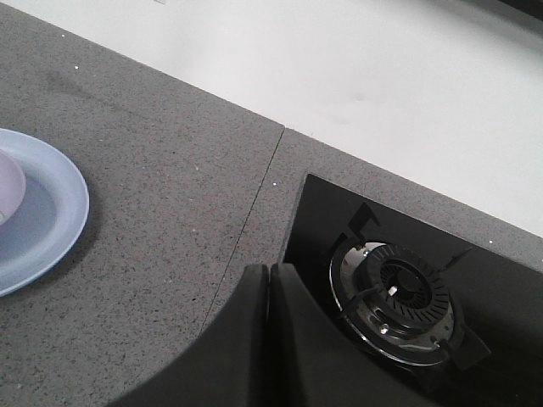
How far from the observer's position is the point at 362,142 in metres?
0.714

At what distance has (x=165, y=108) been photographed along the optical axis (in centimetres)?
65.6

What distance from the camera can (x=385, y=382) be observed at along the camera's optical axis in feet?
0.212

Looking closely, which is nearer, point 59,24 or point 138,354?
point 138,354

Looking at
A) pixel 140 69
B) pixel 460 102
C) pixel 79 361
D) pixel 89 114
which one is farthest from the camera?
pixel 140 69

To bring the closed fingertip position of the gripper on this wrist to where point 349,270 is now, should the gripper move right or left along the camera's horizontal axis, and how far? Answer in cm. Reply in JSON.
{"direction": "right", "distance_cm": 9.8}

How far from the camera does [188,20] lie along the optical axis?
65.2 cm

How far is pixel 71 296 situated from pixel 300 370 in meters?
0.396

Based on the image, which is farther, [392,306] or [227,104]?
[227,104]

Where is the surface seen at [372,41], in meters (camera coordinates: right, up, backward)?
(0.146, 0.214, -0.605)

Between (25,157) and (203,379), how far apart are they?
1.622 feet

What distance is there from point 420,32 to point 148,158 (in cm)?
41.2

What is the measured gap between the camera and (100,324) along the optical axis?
0.394 meters

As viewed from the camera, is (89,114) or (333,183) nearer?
(89,114)

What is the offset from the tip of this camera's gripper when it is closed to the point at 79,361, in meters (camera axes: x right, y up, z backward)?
(-0.166, -0.119, -0.246)

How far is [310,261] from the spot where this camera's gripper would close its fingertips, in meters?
0.413

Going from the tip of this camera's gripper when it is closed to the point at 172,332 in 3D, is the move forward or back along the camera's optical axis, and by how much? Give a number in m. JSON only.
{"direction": "forward", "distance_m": 0.291}

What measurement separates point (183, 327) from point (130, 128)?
1.016ft

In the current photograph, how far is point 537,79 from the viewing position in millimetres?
586

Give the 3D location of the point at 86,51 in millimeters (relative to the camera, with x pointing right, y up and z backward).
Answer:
(-300, 228, -691)

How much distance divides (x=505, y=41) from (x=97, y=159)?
21.99 inches

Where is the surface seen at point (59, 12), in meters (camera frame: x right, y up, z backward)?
(-0.345, 0.293, -0.693)

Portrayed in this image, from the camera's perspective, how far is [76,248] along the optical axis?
44.1cm

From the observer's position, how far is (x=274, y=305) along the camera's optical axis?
0.322ft

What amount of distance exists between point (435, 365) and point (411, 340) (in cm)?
3.8

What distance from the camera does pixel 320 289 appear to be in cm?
49.9

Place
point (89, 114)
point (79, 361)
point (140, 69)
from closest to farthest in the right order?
point (79, 361) < point (89, 114) < point (140, 69)
